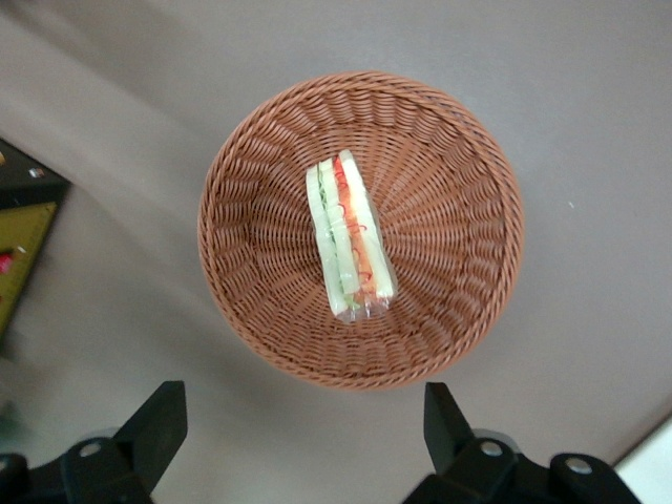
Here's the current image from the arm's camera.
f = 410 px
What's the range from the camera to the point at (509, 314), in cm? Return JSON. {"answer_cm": 42.9}
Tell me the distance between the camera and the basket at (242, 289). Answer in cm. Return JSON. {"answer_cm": 41.0}
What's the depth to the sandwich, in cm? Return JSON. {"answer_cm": 32.5}
